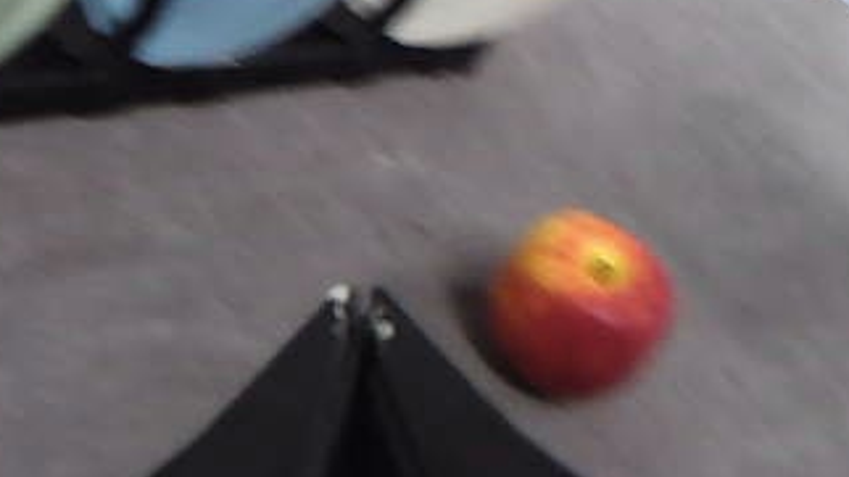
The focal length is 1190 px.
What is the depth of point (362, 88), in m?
0.630
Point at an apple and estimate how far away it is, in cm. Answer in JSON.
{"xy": [584, 296], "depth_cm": 47.5}
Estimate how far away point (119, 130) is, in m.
0.527
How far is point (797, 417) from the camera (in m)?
0.571
